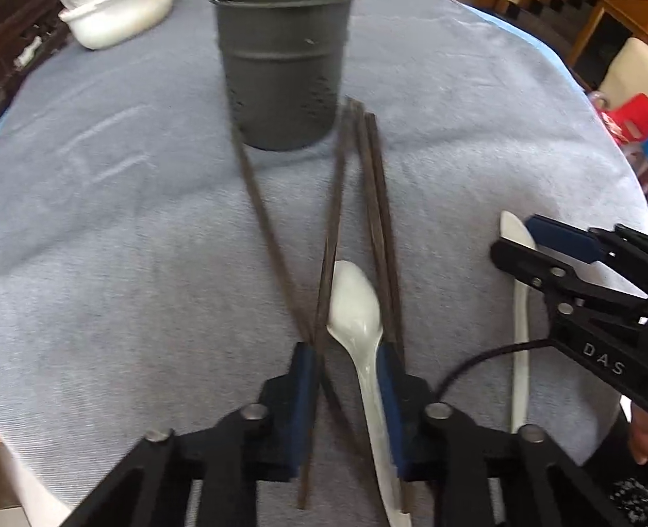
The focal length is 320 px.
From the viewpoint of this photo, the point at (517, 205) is 19.1 centimetres away.
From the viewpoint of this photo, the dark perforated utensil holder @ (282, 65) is 14.3 centimetres away.
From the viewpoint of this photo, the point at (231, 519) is 4.4 centimetres away.
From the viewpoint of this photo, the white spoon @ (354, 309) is 14.1 centimetres away.
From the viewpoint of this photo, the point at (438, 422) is 7.0 centimetres away.
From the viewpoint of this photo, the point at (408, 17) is 32.6 centimetres away.
